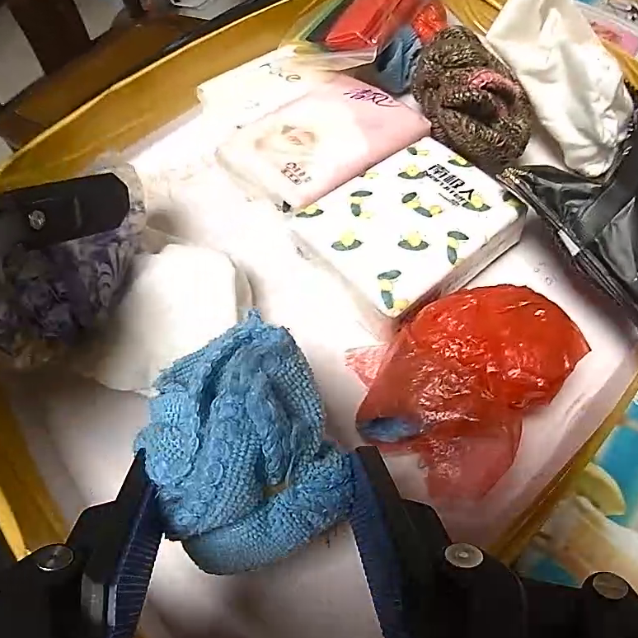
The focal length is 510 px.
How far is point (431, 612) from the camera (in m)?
0.067
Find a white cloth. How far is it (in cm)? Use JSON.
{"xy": [186, 293], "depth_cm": 17.2}
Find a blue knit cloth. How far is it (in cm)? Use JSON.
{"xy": [246, 471], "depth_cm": 10.8}
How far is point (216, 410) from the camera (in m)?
0.114
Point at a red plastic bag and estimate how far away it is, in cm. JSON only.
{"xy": [479, 356], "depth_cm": 14.0}
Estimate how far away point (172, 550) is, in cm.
15.7
